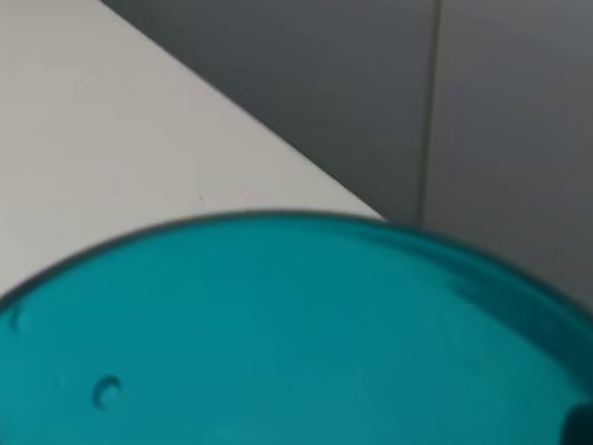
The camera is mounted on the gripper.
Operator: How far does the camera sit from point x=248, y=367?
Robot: about 4.8 in
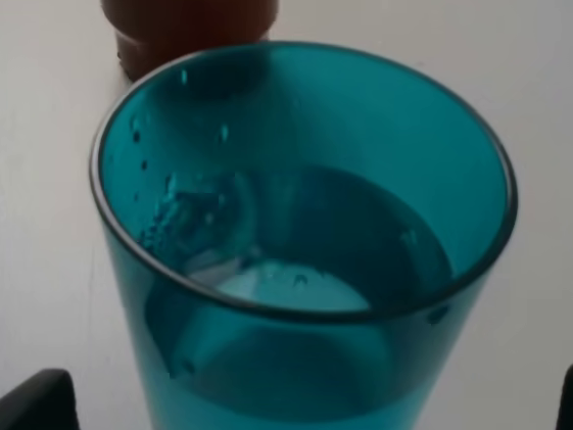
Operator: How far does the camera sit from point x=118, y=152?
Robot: about 4.4 in
